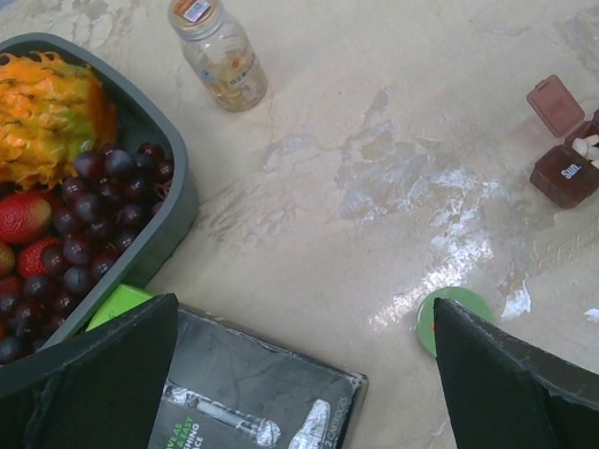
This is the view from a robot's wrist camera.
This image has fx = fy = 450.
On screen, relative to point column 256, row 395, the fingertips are higher.
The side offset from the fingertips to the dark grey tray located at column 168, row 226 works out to 10 cm left.
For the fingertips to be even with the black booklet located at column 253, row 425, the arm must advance 1 cm.
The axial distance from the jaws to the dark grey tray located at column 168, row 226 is 14 cm.
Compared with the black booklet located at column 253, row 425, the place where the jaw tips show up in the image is higher.
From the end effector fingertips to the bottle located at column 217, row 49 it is 25 cm.
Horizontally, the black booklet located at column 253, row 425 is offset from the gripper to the left.
